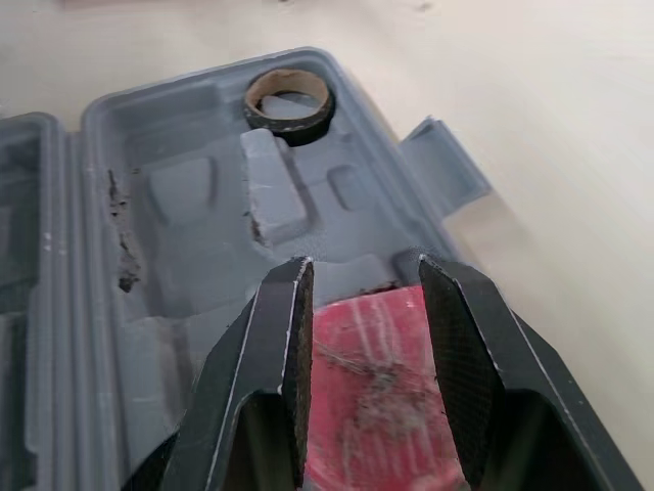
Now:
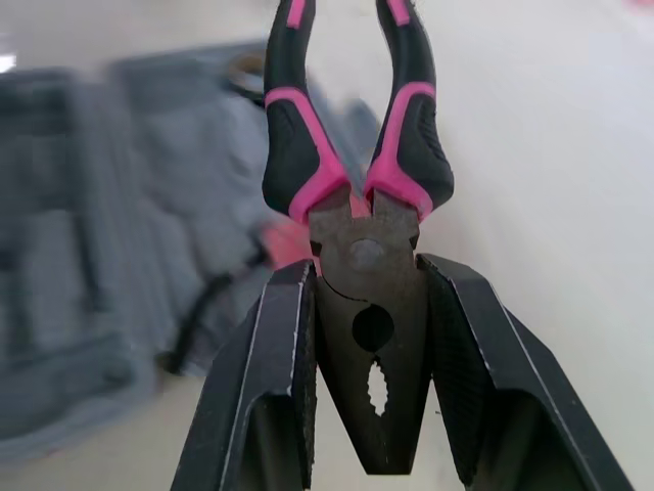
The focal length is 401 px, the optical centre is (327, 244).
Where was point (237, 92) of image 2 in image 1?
[258, 123]
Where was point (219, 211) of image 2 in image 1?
[223, 303]
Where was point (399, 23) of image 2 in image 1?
moved
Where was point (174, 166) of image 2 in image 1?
[169, 234]
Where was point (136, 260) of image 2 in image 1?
[86, 400]
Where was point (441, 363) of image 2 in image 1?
on the gripper
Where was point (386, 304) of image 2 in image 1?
moved
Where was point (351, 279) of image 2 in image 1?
moved
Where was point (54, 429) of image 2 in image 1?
out of view
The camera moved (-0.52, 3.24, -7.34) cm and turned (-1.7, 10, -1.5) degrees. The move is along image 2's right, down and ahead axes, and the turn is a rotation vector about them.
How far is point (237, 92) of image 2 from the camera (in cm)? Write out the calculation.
Same point in image 1: (258, 123)
Lens distortion: small
Corrected for the turn = (258, 123) rotated by (1.7, -10, 1.5) degrees = (185, 101)
Disparity in x = 185 - 237 = -52 px
Pixels from centre = 185 - 327 = -142 px
Depth = (focal length * move right - pixels from centre * move ahead) / disparity = (401 * (-0.52) - (-142) * (-7.34)) / (-52) = (-208.52 - 1042.28) / (-52) = -1250.8 / (-52) = 24.1 cm
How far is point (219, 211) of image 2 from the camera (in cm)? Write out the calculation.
Same point in image 1: (223, 303)
Lens distortion: small
Corrected for the turn = (223, 303) rotated by (1.7, -10, 1.5) degrees = (143, 290)
Disparity in y = 290 - 211 = 79 px
Pixels from centre = 290 - 244 = 46 px
Depth = (focal length * move down - pixels from centre * move ahead) / disparity = (401 * 3.24 - 46 * (-7.34)) / 79 = (1299.24 - (-337.64)) / 79 = 1636.88 / 79 = 20.7 cm
